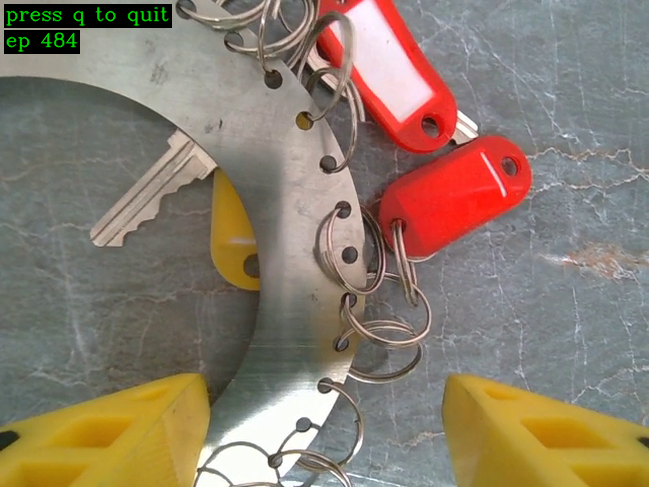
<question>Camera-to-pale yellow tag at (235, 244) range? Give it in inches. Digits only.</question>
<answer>4</answer>
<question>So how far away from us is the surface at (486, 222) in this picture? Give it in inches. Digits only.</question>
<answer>4</answer>
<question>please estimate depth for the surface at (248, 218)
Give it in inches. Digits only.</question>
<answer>4</answer>
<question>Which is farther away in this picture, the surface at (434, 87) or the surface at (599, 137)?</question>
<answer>surface at (599, 137)</answer>
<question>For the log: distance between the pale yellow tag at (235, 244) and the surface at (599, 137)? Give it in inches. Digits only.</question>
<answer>5</answer>
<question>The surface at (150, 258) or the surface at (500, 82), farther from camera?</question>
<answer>surface at (500, 82)</answer>
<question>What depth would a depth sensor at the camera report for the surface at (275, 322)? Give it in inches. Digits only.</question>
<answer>4</answer>
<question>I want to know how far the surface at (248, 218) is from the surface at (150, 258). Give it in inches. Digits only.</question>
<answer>1</answer>
